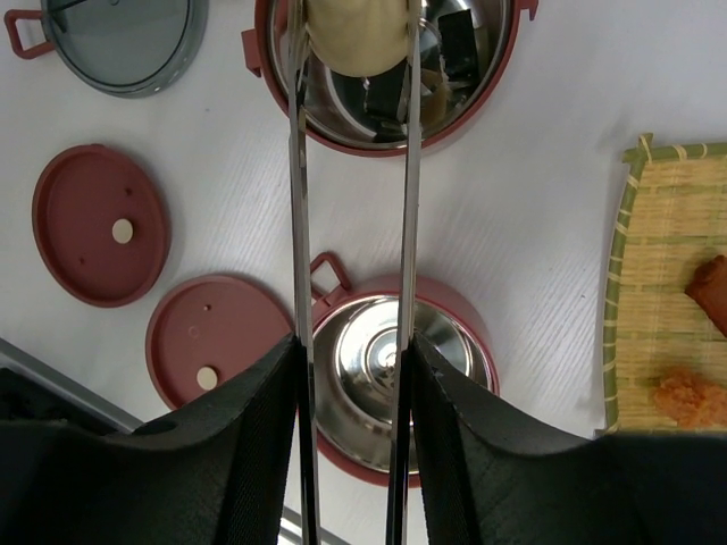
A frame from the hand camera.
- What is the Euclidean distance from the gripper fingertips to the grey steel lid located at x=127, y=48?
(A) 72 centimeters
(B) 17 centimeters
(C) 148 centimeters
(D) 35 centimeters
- (D)
